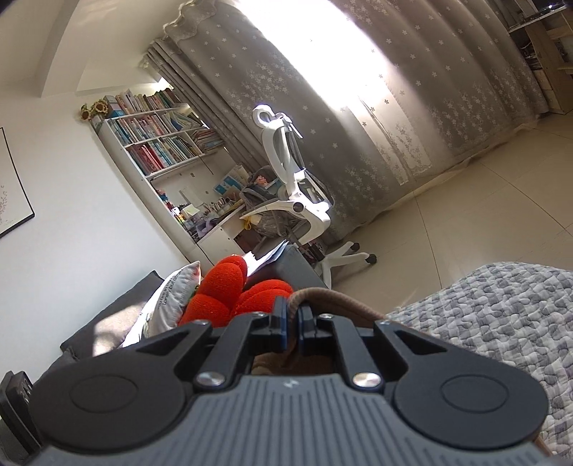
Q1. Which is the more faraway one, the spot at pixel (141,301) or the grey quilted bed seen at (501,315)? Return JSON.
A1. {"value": "spot at pixel (141,301)"}

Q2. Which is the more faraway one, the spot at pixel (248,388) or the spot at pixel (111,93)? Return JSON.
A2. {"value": "spot at pixel (111,93)"}

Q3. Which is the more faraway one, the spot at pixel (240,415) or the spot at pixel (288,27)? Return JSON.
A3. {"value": "spot at pixel (288,27)"}

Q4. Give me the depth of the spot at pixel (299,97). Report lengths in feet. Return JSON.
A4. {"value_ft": 5.8}

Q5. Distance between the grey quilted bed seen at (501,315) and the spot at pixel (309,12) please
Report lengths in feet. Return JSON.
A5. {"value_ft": 6.9}

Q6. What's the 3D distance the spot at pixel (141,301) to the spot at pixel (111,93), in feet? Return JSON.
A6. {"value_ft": 5.9}

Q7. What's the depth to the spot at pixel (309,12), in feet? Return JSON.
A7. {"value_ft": 4.6}

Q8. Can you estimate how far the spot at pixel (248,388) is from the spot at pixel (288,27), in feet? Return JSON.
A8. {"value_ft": 7.1}

